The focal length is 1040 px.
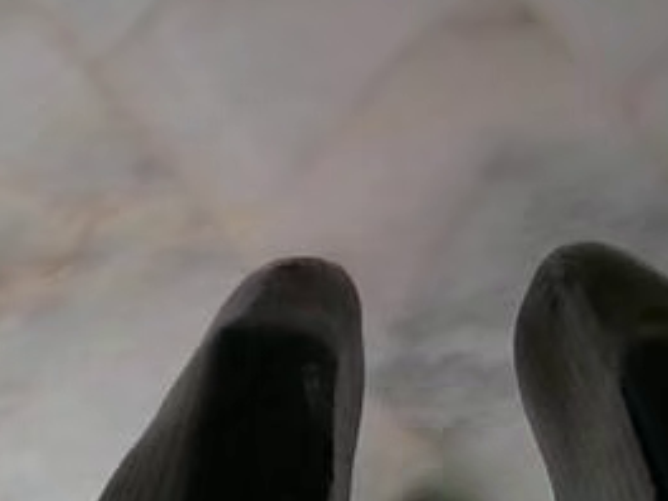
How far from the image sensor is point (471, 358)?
66.4cm

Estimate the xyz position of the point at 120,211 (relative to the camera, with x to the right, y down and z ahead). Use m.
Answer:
(-0.142, -0.026, 0.698)

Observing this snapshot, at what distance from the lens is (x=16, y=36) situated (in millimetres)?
734

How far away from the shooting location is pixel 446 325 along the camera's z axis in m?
0.668

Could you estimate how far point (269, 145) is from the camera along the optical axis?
69.5 centimetres

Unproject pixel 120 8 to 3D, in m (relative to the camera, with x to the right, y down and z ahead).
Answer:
(-0.149, -0.169, 0.728)

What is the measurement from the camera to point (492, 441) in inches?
25.85

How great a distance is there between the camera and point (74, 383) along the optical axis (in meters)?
0.690

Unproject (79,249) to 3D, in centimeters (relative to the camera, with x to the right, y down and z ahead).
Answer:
(-16.9, -0.1, 69.8)

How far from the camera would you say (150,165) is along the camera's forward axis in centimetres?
70.0

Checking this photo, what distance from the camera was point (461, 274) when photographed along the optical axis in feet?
2.202

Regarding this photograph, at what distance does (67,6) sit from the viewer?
28.92 inches
